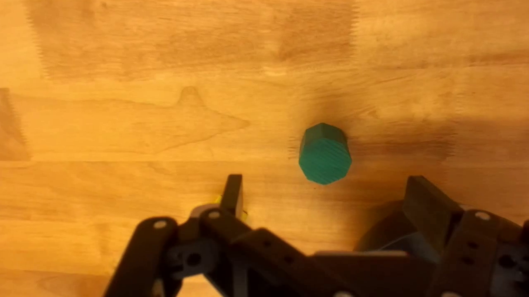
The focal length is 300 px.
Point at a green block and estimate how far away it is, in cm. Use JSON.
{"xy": [325, 161], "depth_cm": 22.8}
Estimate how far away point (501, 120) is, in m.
0.23
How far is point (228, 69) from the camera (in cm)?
25.1
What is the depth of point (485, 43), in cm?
21.6
